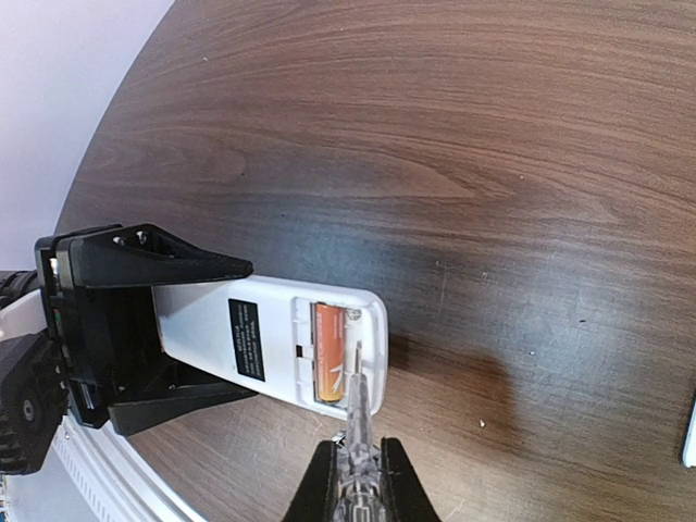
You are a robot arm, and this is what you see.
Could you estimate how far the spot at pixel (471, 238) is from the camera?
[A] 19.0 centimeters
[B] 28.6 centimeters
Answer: [A] 19.0 centimeters
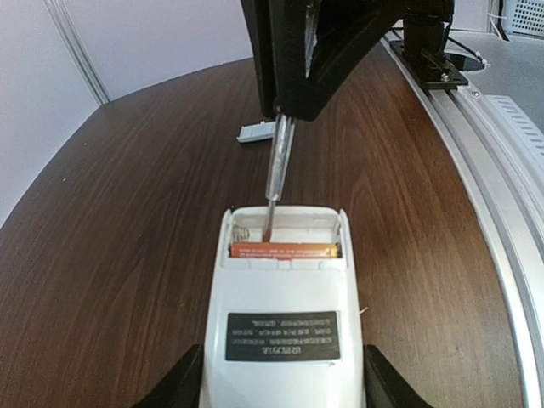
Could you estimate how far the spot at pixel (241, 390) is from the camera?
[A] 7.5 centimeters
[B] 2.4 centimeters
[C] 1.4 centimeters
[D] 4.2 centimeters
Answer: [A] 7.5 centimeters
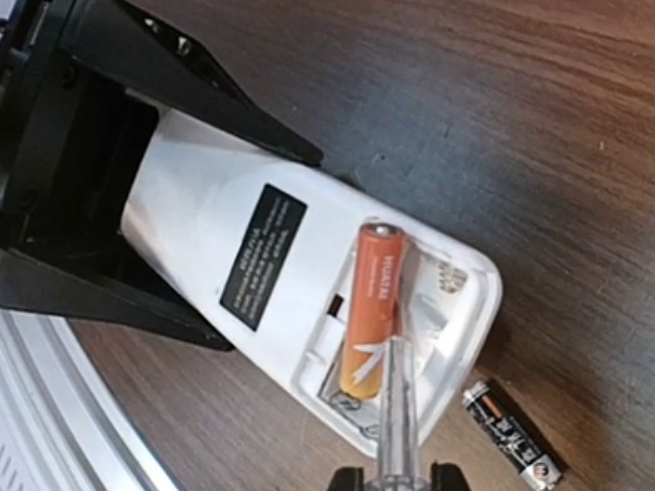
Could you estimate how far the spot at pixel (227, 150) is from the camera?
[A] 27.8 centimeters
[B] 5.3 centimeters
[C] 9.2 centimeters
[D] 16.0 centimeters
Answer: [D] 16.0 centimeters
